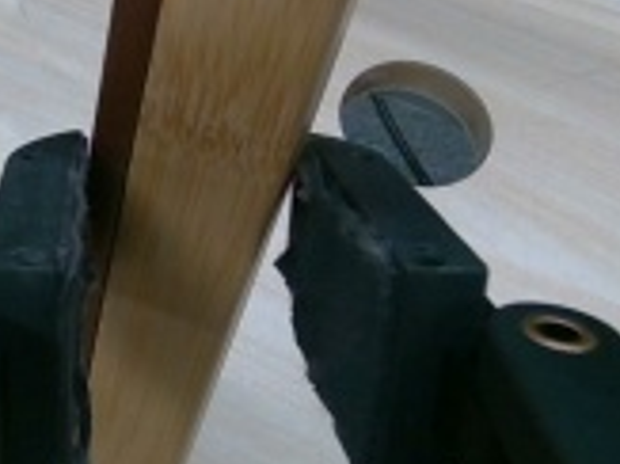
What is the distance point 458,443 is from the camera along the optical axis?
0.268 ft

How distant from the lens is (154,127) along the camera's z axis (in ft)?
0.281

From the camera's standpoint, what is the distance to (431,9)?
0.313m

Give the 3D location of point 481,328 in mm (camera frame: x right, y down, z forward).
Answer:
(14, 8, 78)

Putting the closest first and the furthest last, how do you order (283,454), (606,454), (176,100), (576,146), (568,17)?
(606,454) < (176,100) < (283,454) < (576,146) < (568,17)

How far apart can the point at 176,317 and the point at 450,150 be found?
0.681 ft

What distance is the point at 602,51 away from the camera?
31.6 cm

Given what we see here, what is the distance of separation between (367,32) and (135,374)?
8.55 inches

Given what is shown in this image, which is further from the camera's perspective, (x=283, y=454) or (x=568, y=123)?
(x=568, y=123)

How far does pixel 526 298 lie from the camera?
0.267 m

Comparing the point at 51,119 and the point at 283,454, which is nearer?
the point at 283,454

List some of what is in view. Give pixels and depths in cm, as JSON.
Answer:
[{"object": "post", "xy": [245, 70], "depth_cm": 8.0}]

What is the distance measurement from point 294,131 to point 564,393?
0.113 feet

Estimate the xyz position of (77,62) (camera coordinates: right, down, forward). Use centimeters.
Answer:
(-8.0, -5.9, 27.8)

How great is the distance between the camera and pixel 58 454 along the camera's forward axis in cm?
7.5

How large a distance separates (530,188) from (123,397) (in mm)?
197

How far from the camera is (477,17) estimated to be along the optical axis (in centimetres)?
31.5

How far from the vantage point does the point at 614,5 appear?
32.7cm
